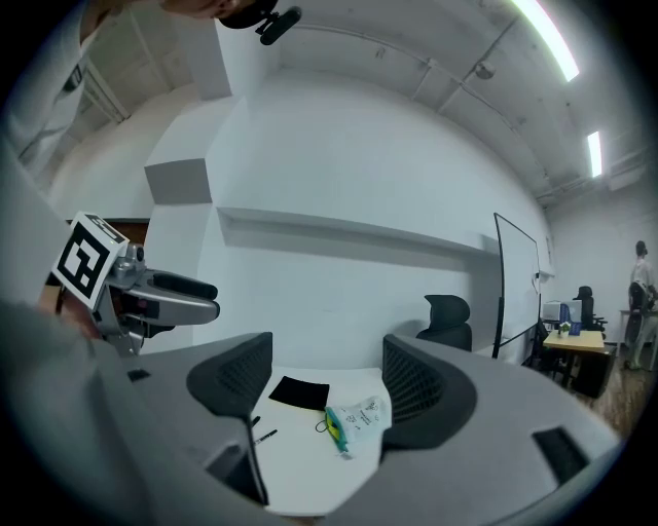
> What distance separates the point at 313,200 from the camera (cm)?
68.7 cm, roughly.
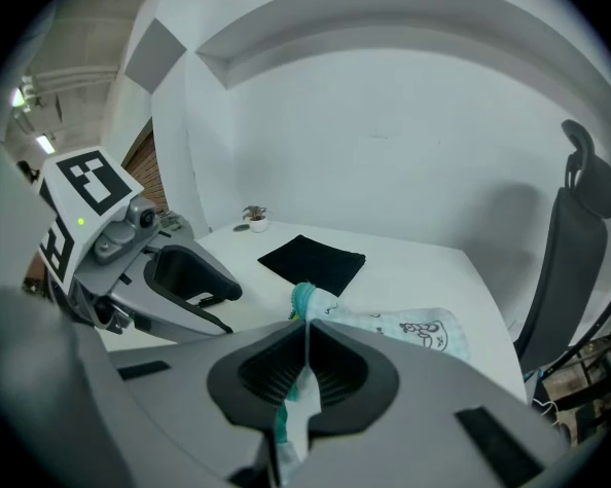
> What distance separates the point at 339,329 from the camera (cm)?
8.7 cm, roughly.
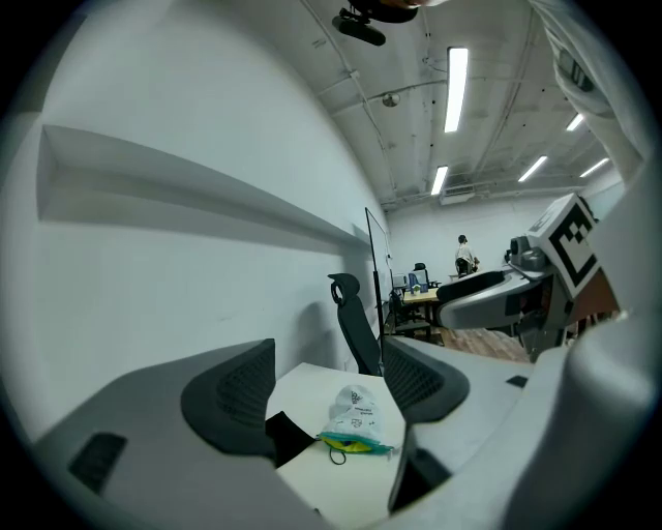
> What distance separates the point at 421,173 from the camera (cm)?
319.4 cm, roughly.
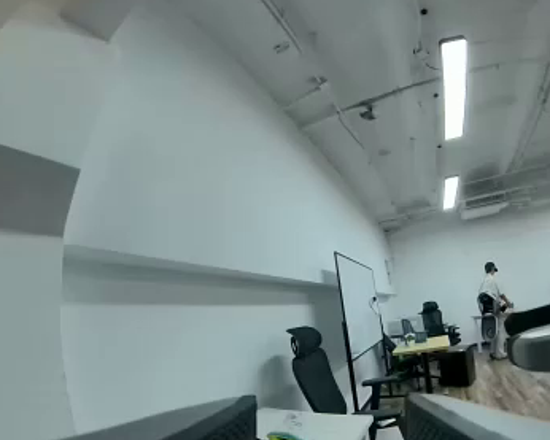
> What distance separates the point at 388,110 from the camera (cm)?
256.7 cm, roughly.
